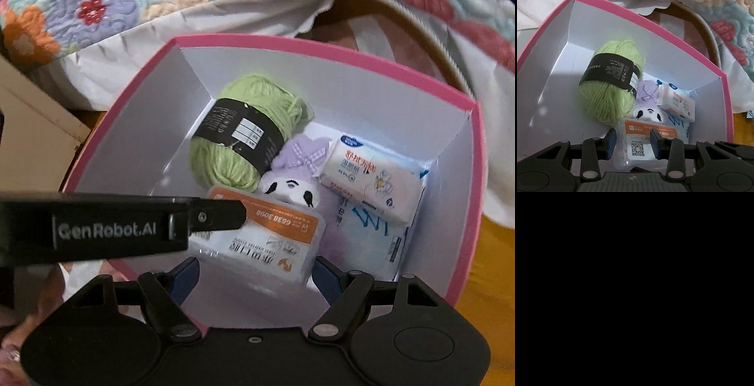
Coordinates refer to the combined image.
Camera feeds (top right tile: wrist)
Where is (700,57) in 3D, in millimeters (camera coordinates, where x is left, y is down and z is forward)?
(-104, -62, 212)

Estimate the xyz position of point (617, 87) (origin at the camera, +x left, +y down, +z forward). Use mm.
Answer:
(20, -9, 161)

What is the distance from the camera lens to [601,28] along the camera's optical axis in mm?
190

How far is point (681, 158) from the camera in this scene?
0.235ft

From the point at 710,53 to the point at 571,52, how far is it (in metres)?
0.253

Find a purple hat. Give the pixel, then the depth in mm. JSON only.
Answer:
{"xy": [648, 113], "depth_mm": 207}

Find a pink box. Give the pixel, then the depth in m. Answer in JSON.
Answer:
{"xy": [650, 31], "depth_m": 0.186}

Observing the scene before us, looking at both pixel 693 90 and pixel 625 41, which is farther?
pixel 693 90

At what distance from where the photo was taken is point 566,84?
0.201m

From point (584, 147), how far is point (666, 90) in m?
0.170

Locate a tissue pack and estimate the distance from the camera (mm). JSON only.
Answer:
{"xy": [677, 103], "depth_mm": 230}

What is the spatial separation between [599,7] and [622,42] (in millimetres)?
58

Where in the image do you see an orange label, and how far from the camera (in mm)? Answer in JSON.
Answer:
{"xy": [640, 142], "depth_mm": 146}

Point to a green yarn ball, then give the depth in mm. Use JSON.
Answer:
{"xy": [609, 99], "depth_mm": 160}

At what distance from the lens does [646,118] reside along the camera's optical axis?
0.204 metres

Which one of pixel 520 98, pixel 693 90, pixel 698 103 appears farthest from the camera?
pixel 693 90

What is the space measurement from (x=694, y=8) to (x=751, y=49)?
0.123 m

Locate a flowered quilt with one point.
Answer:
(747, 27)

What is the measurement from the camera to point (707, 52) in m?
0.250

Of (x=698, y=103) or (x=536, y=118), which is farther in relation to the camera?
(x=698, y=103)

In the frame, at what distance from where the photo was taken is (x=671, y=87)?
0.231m

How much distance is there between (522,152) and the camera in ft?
0.438

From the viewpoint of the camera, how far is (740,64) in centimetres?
22.3
